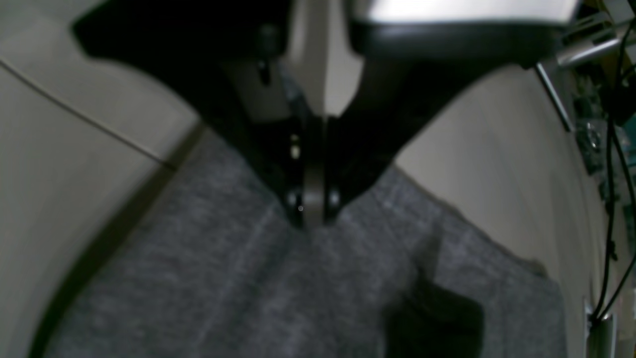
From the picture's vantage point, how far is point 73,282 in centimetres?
7.1

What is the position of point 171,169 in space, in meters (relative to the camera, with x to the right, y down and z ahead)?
(-0.051, -0.003, 0.091)

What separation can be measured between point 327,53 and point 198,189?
10.6cm

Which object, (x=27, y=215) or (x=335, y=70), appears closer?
(x=27, y=215)

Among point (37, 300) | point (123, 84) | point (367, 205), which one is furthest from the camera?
point (367, 205)

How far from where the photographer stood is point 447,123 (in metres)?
0.21

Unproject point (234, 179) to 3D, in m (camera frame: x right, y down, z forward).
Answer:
(-0.033, 0.001, 0.098)

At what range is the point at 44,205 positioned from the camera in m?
0.07

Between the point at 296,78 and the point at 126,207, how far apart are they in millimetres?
91

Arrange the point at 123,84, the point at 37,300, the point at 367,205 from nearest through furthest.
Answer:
the point at 37,300 → the point at 123,84 → the point at 367,205

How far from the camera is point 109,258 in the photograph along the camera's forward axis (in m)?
0.08

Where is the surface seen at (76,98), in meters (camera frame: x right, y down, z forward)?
(-0.074, -0.024, 0.081)

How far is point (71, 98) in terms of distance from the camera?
8.0 centimetres

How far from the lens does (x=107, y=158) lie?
0.268 feet

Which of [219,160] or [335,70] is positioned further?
[335,70]

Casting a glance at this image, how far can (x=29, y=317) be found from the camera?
6.2 centimetres

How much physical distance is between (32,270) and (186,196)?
4.0 centimetres

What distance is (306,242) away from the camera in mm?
109

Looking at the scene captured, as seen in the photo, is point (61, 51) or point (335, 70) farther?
point (335, 70)

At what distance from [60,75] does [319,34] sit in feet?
0.38

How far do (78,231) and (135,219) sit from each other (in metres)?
0.01

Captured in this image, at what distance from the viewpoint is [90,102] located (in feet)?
0.27
